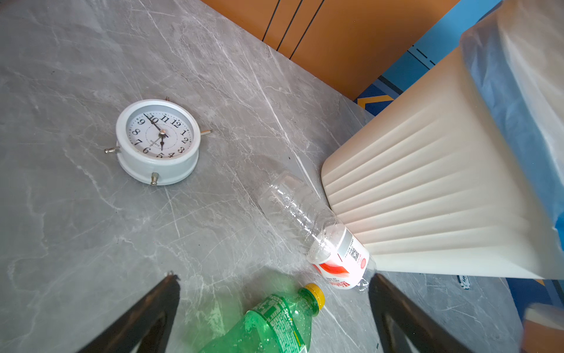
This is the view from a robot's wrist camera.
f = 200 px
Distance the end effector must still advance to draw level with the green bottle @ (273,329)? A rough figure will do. Ignoring sideways offset, the green bottle @ (273,329) is ahead of the fingertips along the tool axis by 4 cm.
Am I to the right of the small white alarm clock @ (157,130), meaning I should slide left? yep
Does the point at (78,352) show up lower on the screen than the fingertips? Yep.
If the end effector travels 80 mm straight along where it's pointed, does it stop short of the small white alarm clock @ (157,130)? yep
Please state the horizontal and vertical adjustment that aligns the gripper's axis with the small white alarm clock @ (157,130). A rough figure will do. The in-plane displacement from the gripper axis to the small white alarm clock @ (157,130) amounts to 13 cm left and 3 cm up.
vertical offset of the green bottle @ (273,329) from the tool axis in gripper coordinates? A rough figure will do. The gripper's vertical error to the green bottle @ (273,329), expressed in its own frame, is 12 cm down.
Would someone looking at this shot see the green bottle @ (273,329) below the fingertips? Yep.
